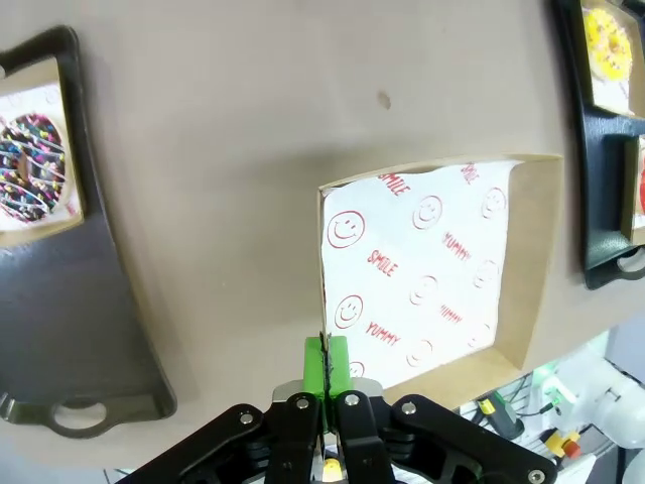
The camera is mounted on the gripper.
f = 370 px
**I wonder if the chocolate sprinkled donut seen at x=30, y=166 is further away from the camera than the point at x=117, y=465. Format: JSON**
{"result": false}

**i need the depth for the point at x=137, y=435
(Unit: millimeters) Format: JSON**
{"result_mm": 349}

**How far does the camera sit from the point at x=561, y=327 (millimeters)? Format: JSON**
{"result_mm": 406}

**Do you think the point at x=534, y=381 or the point at x=422, y=57 is closer to the camera? Format: JSON**
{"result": "point at x=422, y=57"}

**Distance of the point at x=78, y=438 from the lens (millimeters)? Format: JSON**
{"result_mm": 308}

